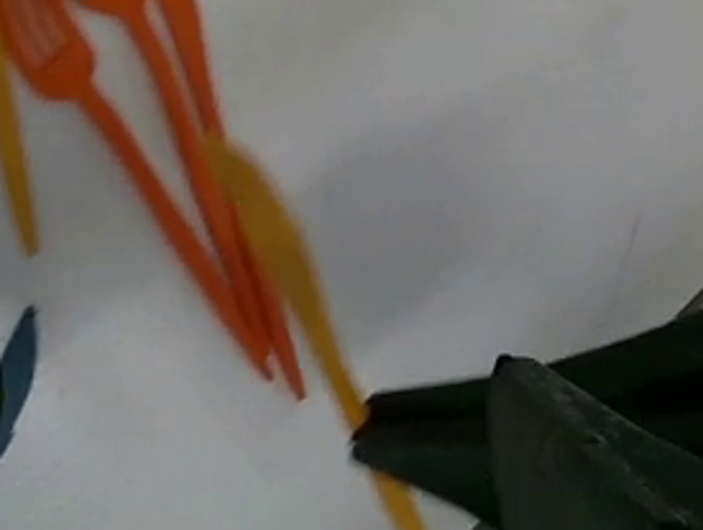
Q1. Pixel (336, 195): how much farther than pixel (98, 395)?
A1. 62 millimeters

Q2. So how far is pixel (336, 195) from pixel (98, 395)?
A2. 117 millimeters

Q3. Of pixel (193, 254) and pixel (517, 47), which sits deeper in the scene?
A3. pixel (517, 47)

Q4. What distance separates pixel (361, 47) from pixel (609, 203)?
A4. 200 millimeters

Q5. For the log: distance between pixel (193, 254) and pixel (517, 47)?
A5. 190 millimeters

Q6. Does pixel (402, 439) fall at a range of less than 540 millimeters from the camera? (Y/N)
A6. Y

